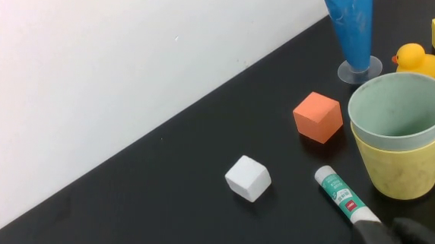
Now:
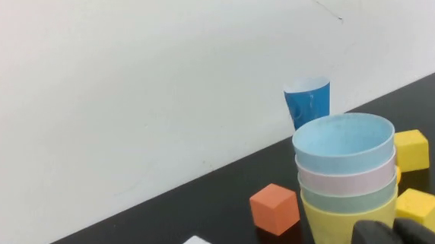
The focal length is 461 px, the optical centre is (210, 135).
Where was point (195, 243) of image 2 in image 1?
[245, 164]
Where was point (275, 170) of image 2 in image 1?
[312, 64]
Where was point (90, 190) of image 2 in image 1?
[133, 108]
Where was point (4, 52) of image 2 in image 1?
out of view
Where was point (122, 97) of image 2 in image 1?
[149, 13]
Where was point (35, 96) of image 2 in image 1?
[63, 31]
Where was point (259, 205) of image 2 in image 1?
[303, 118]
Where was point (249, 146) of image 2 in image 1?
[282, 35]
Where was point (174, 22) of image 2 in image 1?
out of view
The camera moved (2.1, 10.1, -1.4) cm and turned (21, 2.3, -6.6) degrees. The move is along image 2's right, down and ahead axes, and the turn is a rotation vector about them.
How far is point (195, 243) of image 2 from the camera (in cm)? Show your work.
Same point in image 1: (245, 164)
Lens distortion: small
Without the rotation = (245, 164) rotated by (-21, -2.3, 6.6) degrees = (214, 349)
Disparity in y = 349 − 243 = 106 px
Pixels from centre = 349 − 135 = 214 px
Depth = (focal length × move down − pixels from centre × move ahead) / disparity = (461 × 10.1 − 214 × (-1.4)) / 106 = (4656.1 − (-299.6)) / 106 = 4955.7 / 106 = 46.8 cm
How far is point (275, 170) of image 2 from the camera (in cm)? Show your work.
Same point in image 1: (312, 64)
Lens distortion: small
Without the rotation = (312, 64) rotated by (-21, -2.3, 6.6) degrees = (292, 246)
Disparity in y = 246 − 170 = 76 px
Pixels from centre = 246 − 135 = 111 px
Depth = (focal length × move down − pixels from centre × move ahead) / disparity = (461 × 10.1 − 111 × (-1.4)) / 76 = (4656.1 − (-155.4)) / 76 = 4811.5 / 76 = 63.3 cm
